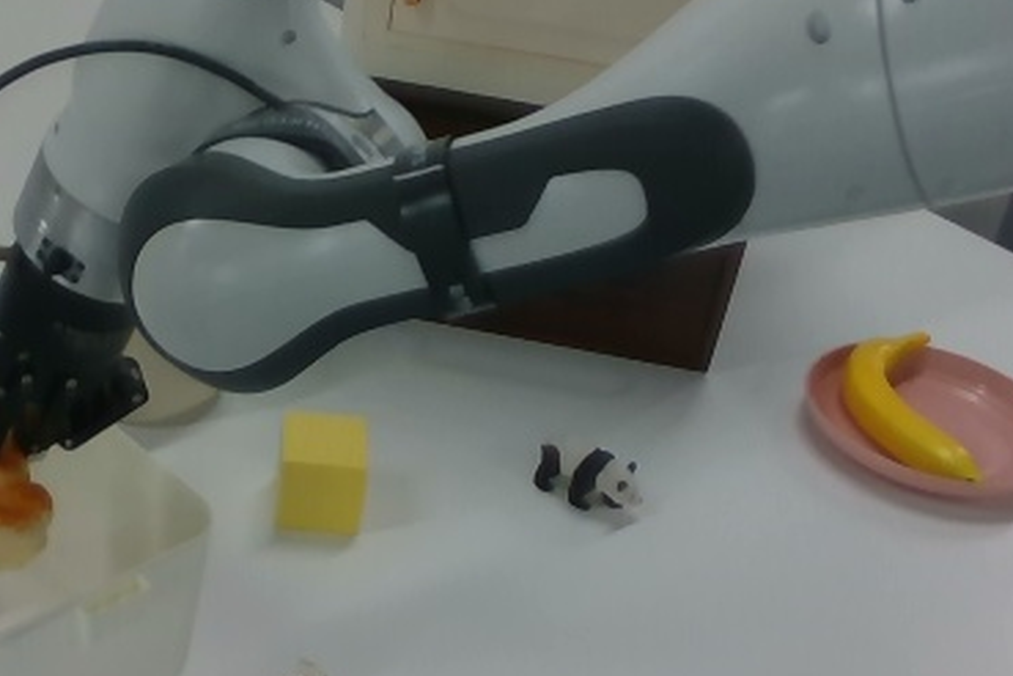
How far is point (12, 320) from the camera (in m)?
0.840
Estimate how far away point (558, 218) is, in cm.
61.4
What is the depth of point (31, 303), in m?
0.827
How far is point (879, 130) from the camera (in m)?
0.592
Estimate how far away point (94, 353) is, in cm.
84.5
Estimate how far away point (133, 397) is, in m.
0.917
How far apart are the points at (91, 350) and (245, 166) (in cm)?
20.0
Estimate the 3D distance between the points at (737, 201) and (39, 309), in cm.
35.9
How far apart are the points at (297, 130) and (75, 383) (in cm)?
23.5
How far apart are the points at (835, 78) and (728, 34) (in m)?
0.041
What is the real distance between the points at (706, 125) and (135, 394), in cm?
40.7
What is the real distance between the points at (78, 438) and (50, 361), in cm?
9.7
